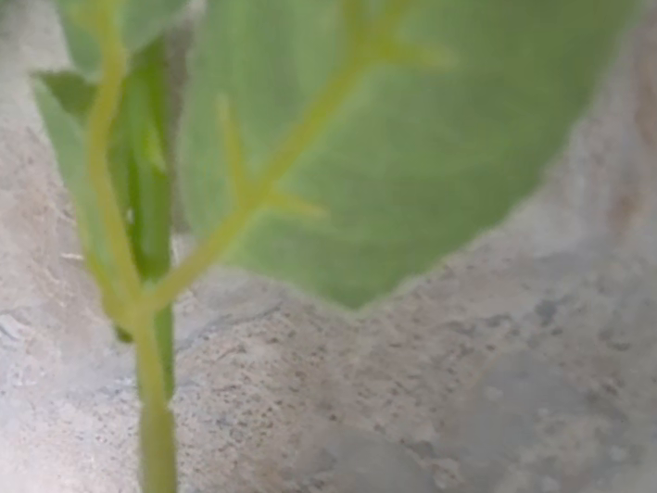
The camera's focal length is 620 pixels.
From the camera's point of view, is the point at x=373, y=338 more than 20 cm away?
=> no
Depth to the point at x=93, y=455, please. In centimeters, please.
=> It's about 10.9 cm away.
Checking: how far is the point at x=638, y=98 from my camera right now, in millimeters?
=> That's 115 mm.
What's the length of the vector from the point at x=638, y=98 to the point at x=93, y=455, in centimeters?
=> About 10.8 cm.
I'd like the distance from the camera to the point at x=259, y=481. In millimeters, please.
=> About 112 mm.
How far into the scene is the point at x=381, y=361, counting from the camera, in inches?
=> The point at x=381, y=361 sits about 4.4 in away.
